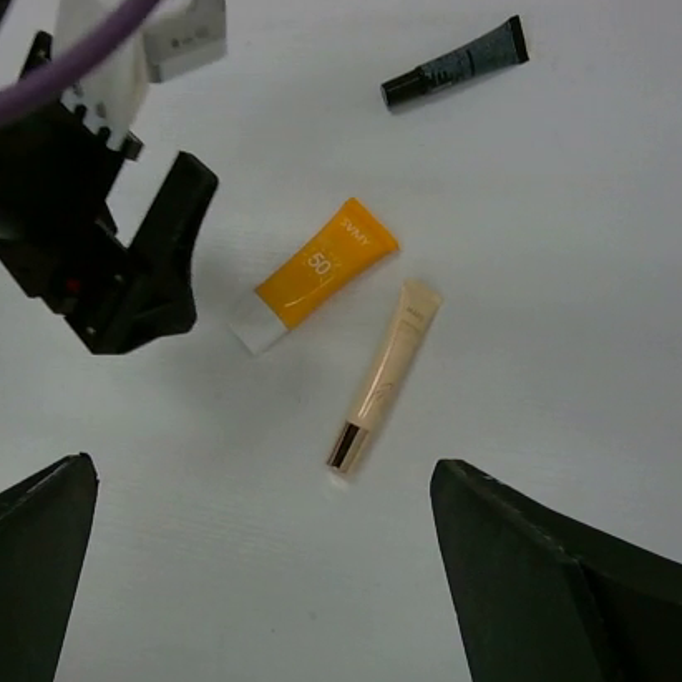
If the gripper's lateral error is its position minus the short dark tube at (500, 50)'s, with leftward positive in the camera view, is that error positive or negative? positive
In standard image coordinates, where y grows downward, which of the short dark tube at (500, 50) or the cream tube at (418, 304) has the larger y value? the cream tube
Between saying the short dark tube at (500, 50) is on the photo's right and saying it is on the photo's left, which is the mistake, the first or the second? the second
